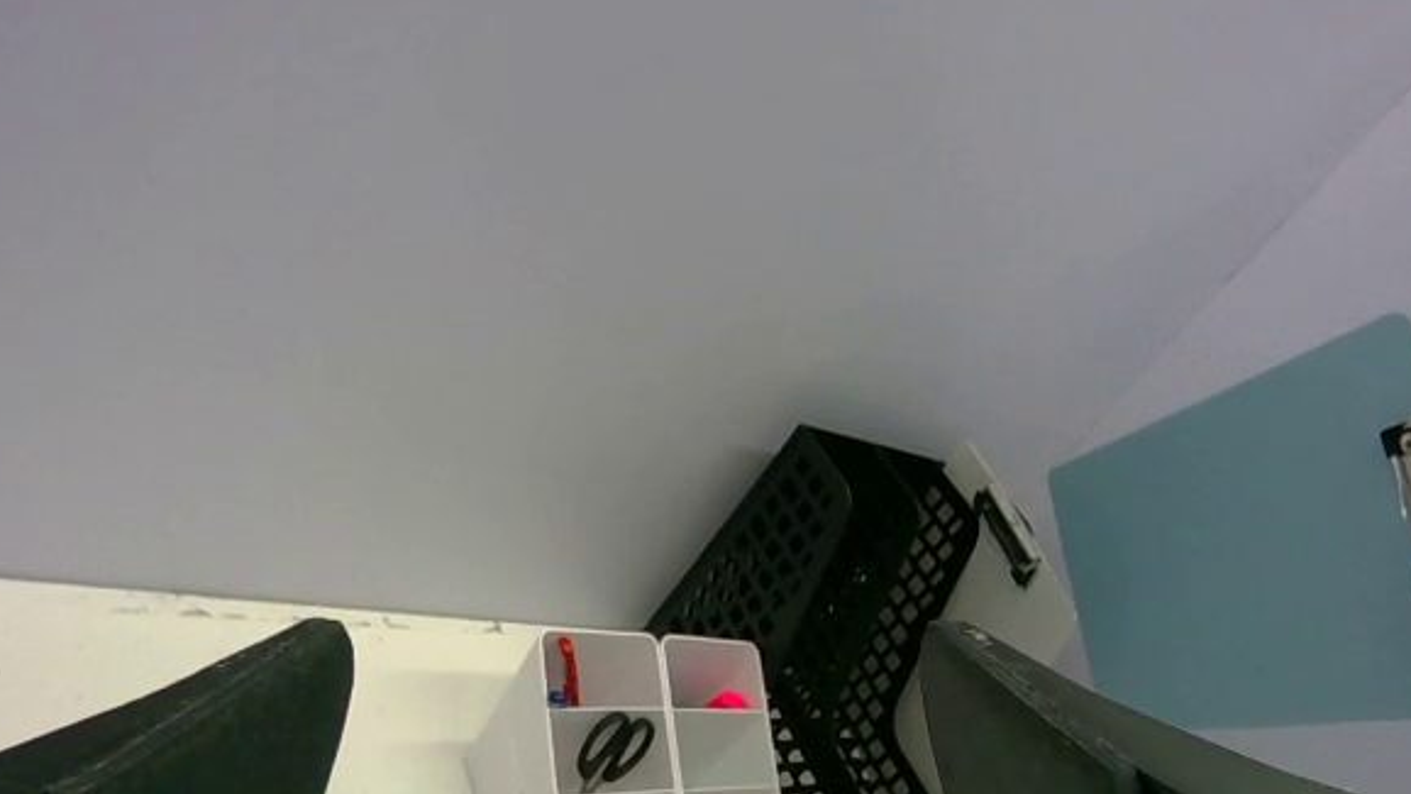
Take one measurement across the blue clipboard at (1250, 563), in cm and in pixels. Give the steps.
Physical span ~ 21.4 cm
Opposite edges: (1241, 385), (1259, 724)
Span in the image = sqrt((1259 - 1241)**2 + (724 - 385)**2) = 339 px
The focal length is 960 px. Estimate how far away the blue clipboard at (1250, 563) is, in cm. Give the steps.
Depth = focal length * physical span / span in the image = 960 * 21.4 / 339 = 60.6 cm
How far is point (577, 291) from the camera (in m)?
0.587
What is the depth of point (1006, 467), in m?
0.905
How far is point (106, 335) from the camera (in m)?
0.504
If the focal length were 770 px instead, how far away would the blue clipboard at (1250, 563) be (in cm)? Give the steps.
Depth = focal length * physical span / span in the image = 770 * 21.4 / 339 = 48.6 cm
